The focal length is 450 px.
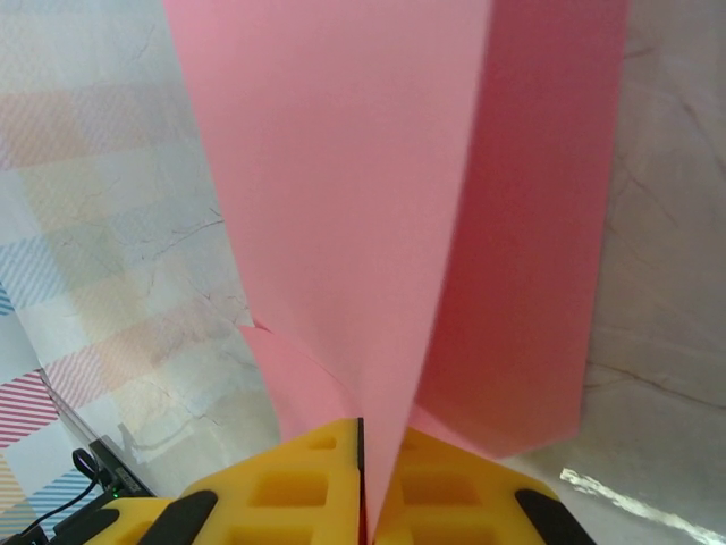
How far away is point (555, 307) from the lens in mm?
73

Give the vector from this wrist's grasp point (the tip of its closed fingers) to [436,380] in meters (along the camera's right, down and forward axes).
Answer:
(0.016, -0.012, 0.004)

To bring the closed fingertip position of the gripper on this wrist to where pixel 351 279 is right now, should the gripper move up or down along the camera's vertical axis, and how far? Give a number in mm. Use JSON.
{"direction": "up", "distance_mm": 34}

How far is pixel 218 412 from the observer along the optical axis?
0.651 ft

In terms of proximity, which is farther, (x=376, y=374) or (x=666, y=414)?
(x=376, y=374)

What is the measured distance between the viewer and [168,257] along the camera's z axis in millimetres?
171

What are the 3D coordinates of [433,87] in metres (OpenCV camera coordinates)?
(0.012, -0.030, 0.071)

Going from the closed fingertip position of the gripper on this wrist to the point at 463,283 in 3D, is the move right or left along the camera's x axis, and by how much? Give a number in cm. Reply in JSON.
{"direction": "right", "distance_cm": 1.8}

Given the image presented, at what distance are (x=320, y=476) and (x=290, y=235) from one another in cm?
6.0

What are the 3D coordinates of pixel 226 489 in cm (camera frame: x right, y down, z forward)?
(-1.9, 3.1, 6.3)

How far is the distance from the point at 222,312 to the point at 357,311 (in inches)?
2.79

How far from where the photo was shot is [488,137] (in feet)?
0.225

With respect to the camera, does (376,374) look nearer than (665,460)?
No

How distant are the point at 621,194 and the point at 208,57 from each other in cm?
9.6

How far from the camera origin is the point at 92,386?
38.0 cm

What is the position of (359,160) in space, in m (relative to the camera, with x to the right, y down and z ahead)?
(0.000, -0.022, 0.087)

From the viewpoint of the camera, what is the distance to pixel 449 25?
66 mm

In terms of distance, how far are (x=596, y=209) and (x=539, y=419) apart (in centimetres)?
4.2

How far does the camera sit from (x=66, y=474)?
0.660 meters

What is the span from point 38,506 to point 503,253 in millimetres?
815

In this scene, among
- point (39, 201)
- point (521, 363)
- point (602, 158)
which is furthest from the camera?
point (39, 201)

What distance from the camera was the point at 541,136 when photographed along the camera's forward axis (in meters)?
0.064

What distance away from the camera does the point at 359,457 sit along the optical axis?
0.072 meters

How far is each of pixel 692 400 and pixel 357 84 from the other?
7.4cm

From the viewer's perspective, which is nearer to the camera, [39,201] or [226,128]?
[226,128]

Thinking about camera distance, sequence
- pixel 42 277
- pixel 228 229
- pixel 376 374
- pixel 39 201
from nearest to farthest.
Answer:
pixel 376 374, pixel 228 229, pixel 39 201, pixel 42 277

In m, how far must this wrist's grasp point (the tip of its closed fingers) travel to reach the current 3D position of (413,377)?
0.018
